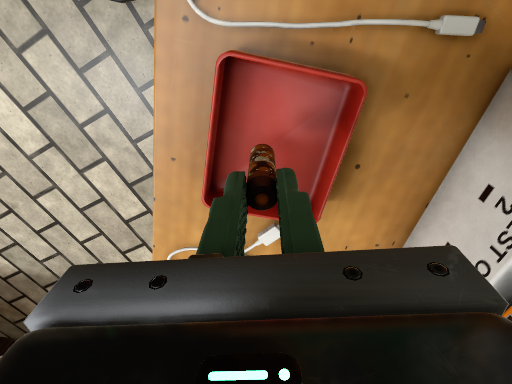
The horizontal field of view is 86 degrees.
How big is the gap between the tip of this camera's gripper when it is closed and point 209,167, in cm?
8.7

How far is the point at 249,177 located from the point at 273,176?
0.014 meters

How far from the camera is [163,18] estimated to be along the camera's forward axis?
0.206m

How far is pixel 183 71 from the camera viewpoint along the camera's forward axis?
22.4 cm

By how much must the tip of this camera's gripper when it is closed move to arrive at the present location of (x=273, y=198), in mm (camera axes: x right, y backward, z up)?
(6, 13, -8)

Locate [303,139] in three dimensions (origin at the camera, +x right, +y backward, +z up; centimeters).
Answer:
(4.3, -24.5, 4.7)

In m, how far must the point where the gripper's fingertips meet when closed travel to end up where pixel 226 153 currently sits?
0.100

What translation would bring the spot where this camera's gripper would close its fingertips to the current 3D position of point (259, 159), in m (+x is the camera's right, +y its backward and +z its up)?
(-0.001, -0.011, 0.016)

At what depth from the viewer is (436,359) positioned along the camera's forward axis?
4.9 cm

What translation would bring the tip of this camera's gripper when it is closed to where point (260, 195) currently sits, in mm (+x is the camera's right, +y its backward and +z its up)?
(-1, 16, -7)

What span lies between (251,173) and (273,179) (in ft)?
0.048

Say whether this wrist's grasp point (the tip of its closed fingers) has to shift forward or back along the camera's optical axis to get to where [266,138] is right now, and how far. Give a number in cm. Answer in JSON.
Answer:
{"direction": "forward", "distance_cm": 8.2}

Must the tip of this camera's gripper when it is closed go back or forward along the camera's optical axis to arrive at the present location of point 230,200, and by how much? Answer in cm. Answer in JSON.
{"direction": "back", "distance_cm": 3.5}

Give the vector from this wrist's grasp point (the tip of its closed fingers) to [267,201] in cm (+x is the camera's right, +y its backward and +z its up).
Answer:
(0.3, 1.4, -1.0)

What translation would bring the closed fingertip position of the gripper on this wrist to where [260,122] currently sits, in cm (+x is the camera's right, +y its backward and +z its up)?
(0.0, -7.5, 5.6)

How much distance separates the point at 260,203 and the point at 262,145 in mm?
61

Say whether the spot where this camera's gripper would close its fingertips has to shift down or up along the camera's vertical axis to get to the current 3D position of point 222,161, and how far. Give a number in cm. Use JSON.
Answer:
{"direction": "up", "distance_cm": 2.4}

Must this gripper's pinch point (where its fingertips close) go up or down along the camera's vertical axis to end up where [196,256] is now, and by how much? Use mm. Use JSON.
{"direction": "down", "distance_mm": 27}

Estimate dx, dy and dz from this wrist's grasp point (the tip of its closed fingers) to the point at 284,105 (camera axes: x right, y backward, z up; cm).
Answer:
(2.1, -6.7, 6.9)

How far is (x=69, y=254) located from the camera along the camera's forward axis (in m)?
1.439
